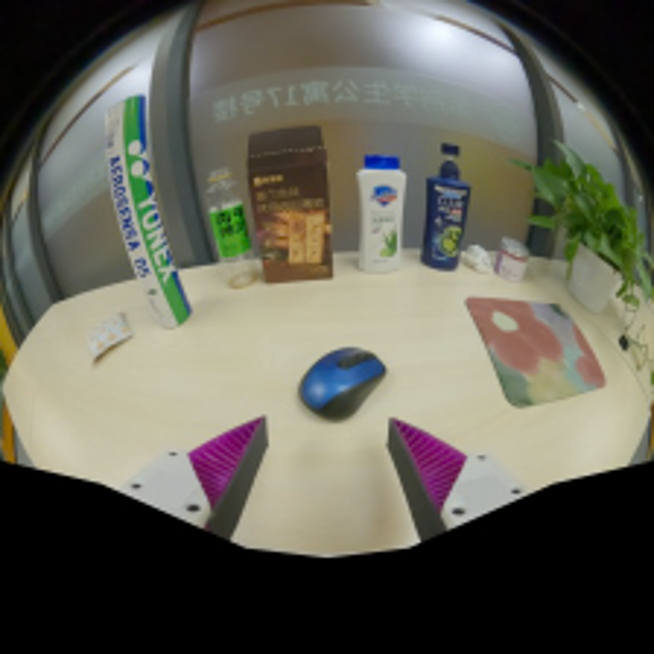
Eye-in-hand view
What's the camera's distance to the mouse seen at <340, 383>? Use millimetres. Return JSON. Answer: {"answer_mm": 219}
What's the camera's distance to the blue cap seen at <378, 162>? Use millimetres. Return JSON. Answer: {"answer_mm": 320}
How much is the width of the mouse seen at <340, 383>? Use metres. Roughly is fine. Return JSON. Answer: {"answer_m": 0.05}
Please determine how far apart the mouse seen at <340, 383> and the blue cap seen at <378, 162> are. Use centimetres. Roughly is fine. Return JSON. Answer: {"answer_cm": 32}
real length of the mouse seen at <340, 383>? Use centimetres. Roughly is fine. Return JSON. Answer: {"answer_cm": 8}
